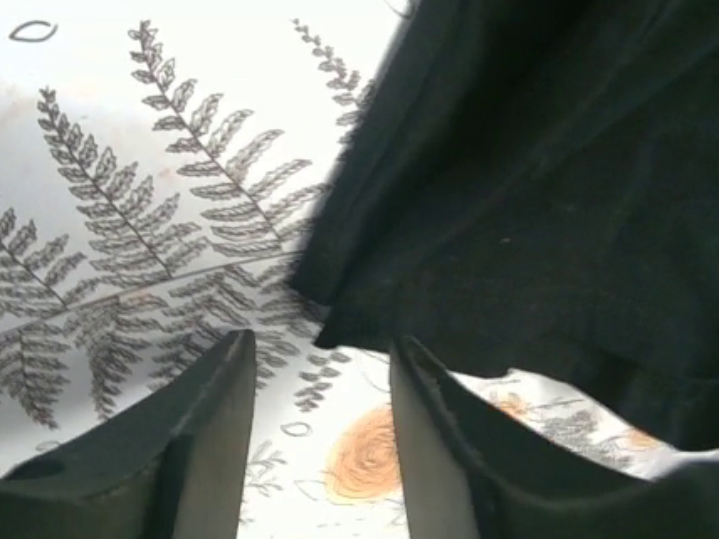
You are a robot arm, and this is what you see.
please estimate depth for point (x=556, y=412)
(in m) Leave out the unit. 0.239
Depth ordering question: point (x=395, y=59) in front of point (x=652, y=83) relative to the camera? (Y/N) Y
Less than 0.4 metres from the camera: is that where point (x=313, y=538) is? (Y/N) Y
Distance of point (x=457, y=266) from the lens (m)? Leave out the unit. 0.164
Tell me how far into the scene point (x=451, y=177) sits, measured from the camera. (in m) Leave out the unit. 0.148
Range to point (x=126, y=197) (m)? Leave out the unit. 0.122
